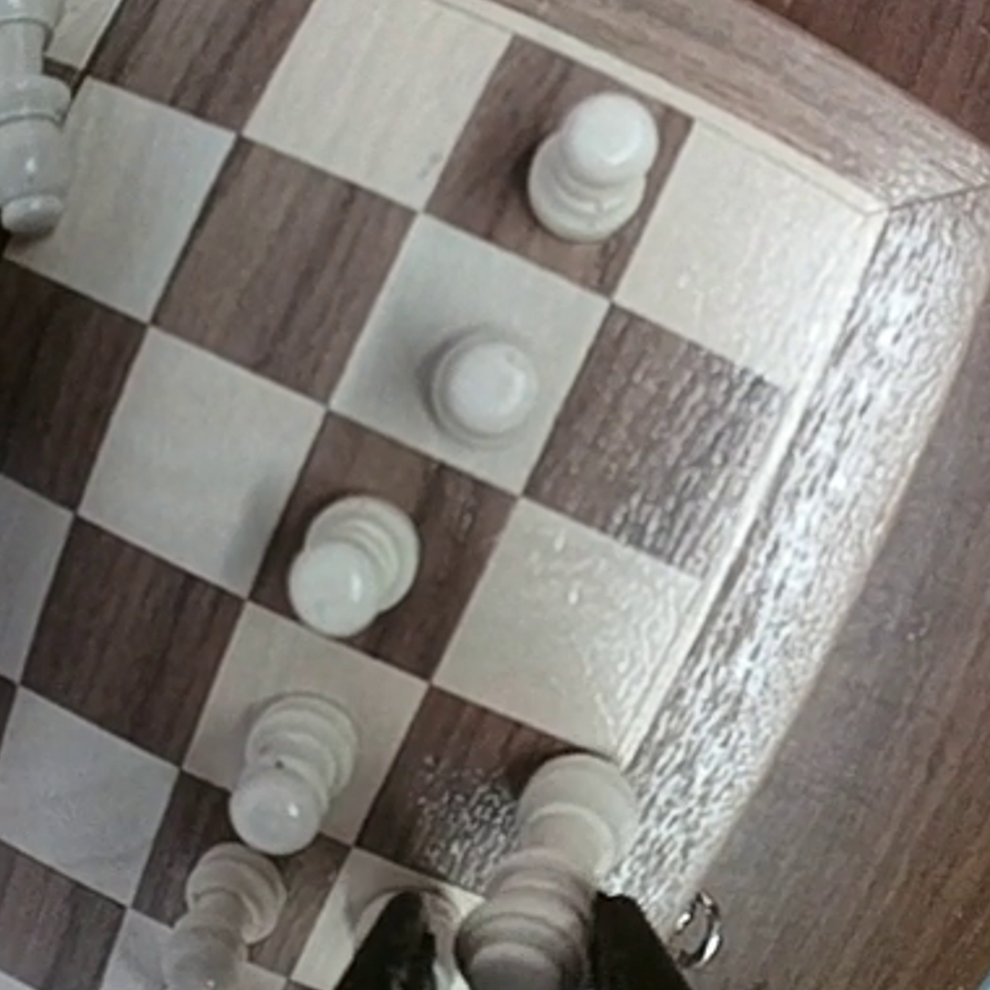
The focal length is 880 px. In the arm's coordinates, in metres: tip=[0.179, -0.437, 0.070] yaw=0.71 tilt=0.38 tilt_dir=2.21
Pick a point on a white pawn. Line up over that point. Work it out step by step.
White pawn: at (590, 168)
Going straight down, the gripper lands at: (516, 933)
Offset right in the picture ≈ 0.007 m
Offset up in the picture ≈ 0.088 m
Picture right, in the arm's axes = (cos(yaw), sin(yaw)) = (cos(0.71), sin(0.71)) = (0.758, 0.652)
Picture up, in the arm's axes = (-sin(yaw), cos(yaw)) = (-0.652, 0.758)
Move = offset right × picture right + offset up × picture up = 0.007 × (0.758, 0.652) + 0.088 × (-0.652, 0.758) = (-0.052, 0.071) m
Goal = tip + move = (0.179, -0.437) + (-0.052, 0.071) = (0.127, -0.366) m
Distance to move = √((-0.052)² + 0.071²) = 0.088 m
Lined up to begin with (within 0.02 m)? 0.088 ≥ 0.02, so no
